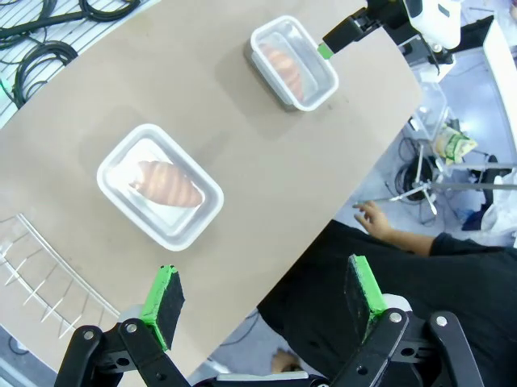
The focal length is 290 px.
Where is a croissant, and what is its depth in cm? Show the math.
Pixel: (162, 183)
Edges: (161, 204), (176, 167)
Apparent span = √((176 − 161)² + (204 − 167)²) = 40 px
Real span ≈ 6.6 cm
Depth = focal length × real span ÷ apparent span = 290 × 6.6 ÷ 40 = 47.9 cm
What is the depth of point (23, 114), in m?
0.38
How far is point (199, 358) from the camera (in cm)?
53.4
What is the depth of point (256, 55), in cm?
49.9
